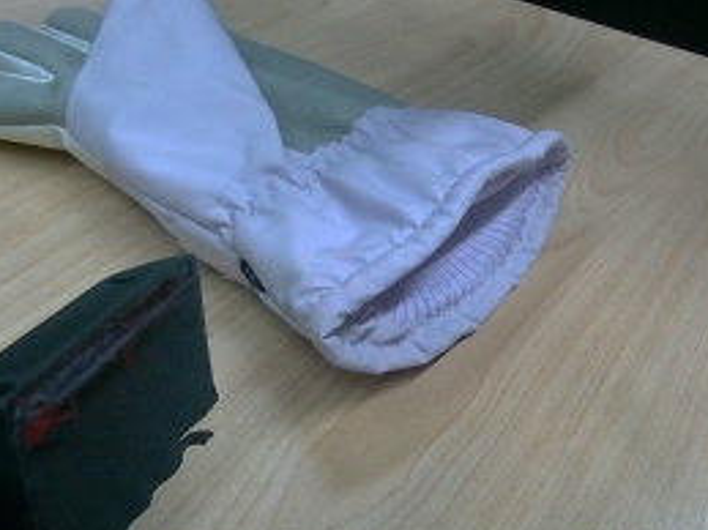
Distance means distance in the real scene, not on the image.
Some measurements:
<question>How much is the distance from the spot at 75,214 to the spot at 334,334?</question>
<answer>4.9 in</answer>
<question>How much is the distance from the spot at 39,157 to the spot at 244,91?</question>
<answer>3.6 in</answer>
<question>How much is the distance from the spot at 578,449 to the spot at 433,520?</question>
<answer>1.6 in</answer>
